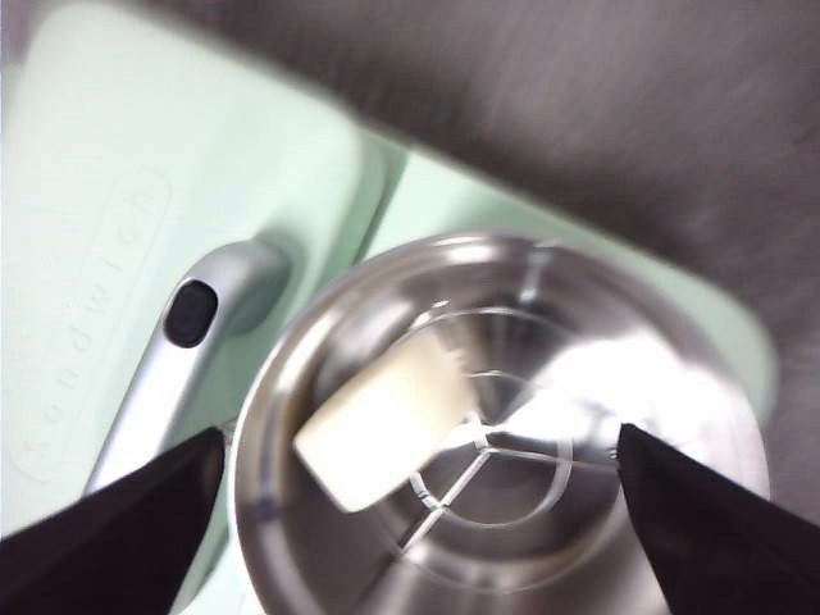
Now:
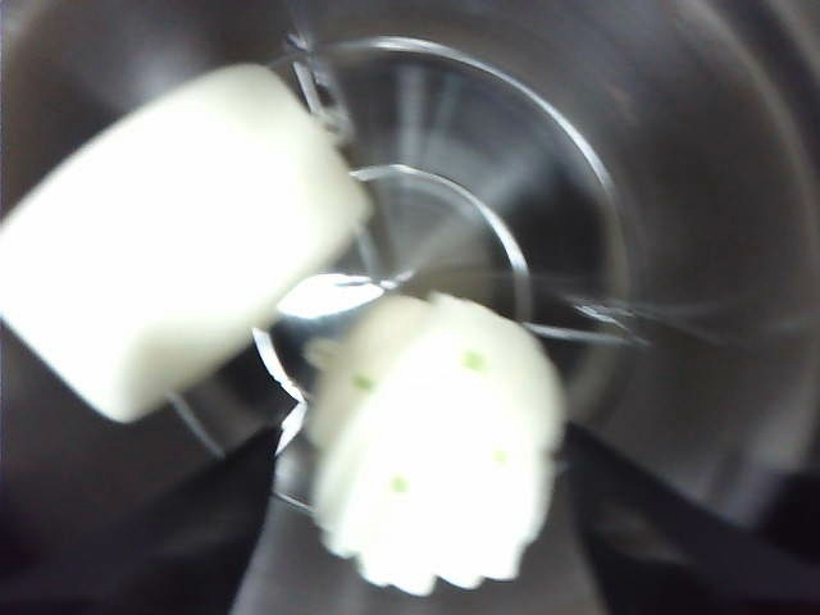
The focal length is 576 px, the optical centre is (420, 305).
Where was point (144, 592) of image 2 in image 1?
on the gripper
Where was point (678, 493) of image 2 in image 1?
on the gripper
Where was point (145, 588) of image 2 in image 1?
on the gripper
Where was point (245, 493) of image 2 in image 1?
on the gripper
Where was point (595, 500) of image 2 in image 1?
on the gripper
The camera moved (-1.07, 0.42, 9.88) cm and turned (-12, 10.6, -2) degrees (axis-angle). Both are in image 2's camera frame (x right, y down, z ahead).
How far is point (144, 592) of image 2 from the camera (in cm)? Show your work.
Match in image 1: it moves with the camera, so can't triangulate
Depth ≈ 7.4 cm
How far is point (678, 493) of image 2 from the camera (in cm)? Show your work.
Match in image 1: it moves with the camera, so can't triangulate
Depth ≈ 8.9 cm
